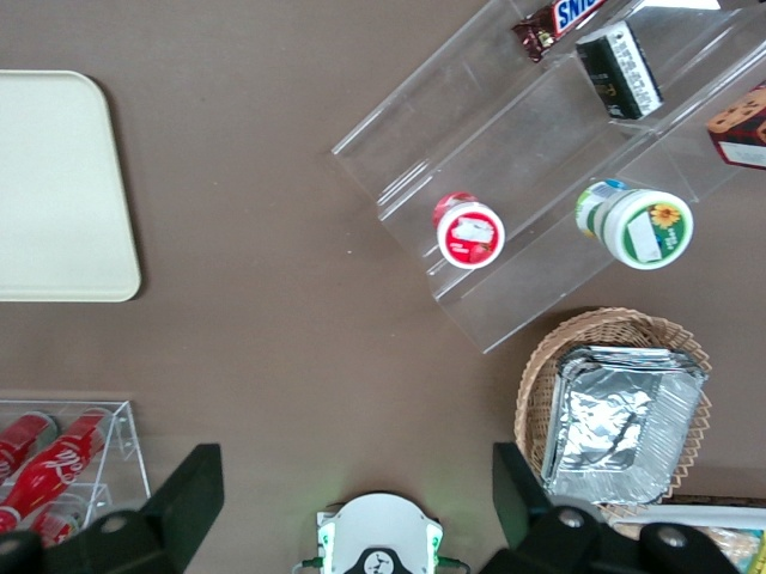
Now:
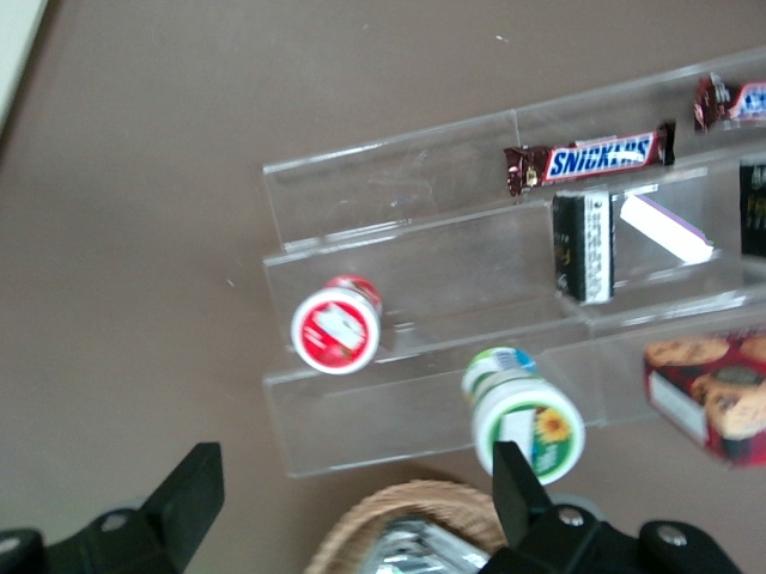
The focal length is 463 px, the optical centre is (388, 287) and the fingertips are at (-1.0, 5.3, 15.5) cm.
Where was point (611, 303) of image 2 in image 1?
[662, 106]
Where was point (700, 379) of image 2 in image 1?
[764, 123]
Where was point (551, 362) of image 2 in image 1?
[633, 176]
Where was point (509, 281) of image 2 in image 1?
[569, 133]
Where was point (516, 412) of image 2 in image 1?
[635, 219]
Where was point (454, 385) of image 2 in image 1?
[569, 230]
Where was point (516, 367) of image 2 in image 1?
[615, 191]
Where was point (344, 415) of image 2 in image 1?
[501, 292]
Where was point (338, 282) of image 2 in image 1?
[444, 204]
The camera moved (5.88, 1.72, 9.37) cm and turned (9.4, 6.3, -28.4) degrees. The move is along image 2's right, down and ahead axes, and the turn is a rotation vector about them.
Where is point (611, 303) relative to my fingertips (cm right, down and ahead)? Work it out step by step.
Match in image 1: (662, 106)
Lens distortion: small, but the point shifts too little to triangulate reliably
Depth by eye ≈ 32.4 cm
Right of the camera = (x - centre x) × depth / focal length = (611 - 388) × 32.4 / 463 = 15.6 cm
Down from the camera = (y - centre y) × depth / focal length = (303 - 287) × 32.4 / 463 = 1.1 cm
From the fingertips = (right, down, depth) - fingertips = (15.6, 1.1, 32.4) - (-1.0, 5.3, 15.5) = (16.6, -4.2, 16.9) cm
Between the fingers? no
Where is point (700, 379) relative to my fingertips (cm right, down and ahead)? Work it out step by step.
Match in image 1: (764, 123)
Lens distortion: small
Without the rotation = (764, 123) rotated by (-9.4, -6.3, 28.4) degrees = (695, 377)
Shift in x = 695 - 700 = -5 px, too small to triangulate
Depth by eye ≈ 25.7 cm
Right of the camera ≈ 17.6 cm
Down from the camera ≈ 5.2 cm
From the fingertips = (right, down, depth) - fingertips = (17.6, 5.2, 25.7) - (-1.0, 5.3, 15.5) = (18.6, -0.1, 10.2) cm
Between the fingers? no
